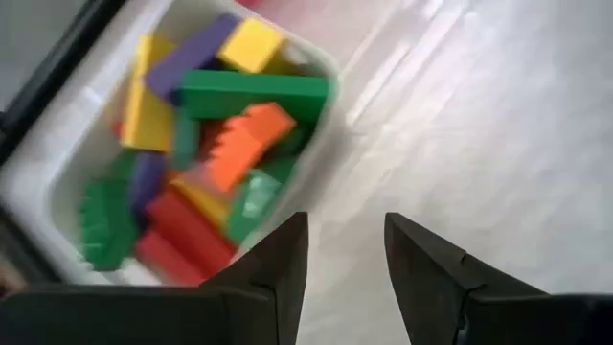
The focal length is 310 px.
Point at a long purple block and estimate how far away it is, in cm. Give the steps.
Pixel: (192, 57)
Opposite edges: (155, 94), (237, 18)
Size in pixels = sqrt((237 - 155)^2 + (94 - 18)^2) = 112 px
Actual size ≈ 7.5 cm
Distance = focal length * actual size / size in pixels = 310 * 7.5 / 112 = 20.8 cm
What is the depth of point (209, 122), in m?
0.203
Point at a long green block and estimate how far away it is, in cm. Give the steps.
Pixel: (217, 91)
Opposite edges: (181, 93), (325, 99)
Size in pixels = sqrt((325 - 181)^2 + (99 - 93)^2) = 144 px
Actual size ≈ 8.5 cm
Distance = focal length * actual size / size in pixels = 310 * 8.5 / 144 = 18.3 cm
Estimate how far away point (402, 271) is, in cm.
8.6
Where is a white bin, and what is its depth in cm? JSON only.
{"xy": [90, 149], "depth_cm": 22.0}
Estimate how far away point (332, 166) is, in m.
0.257
